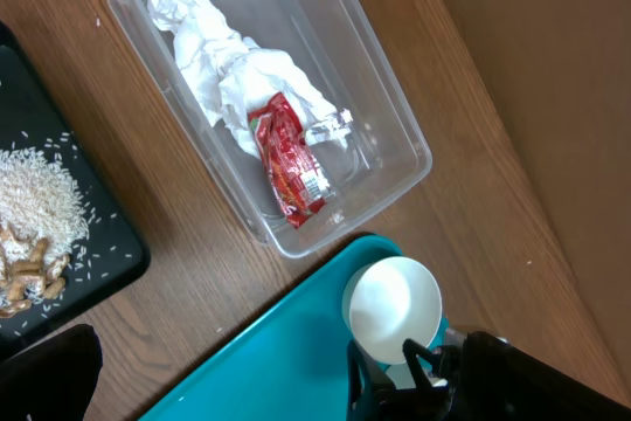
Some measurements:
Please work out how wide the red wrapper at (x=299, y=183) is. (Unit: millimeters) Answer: About 51 mm.
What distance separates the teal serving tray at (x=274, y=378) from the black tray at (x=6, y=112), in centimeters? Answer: About 38.8 cm.
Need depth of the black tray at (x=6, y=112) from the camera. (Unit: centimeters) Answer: About 35.8 cm.
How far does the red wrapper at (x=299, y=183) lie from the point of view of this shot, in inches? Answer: About 16.3 in.
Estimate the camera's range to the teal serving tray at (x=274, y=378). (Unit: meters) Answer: About 0.432 m.
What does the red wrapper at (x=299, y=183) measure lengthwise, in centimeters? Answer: About 12.5 cm.
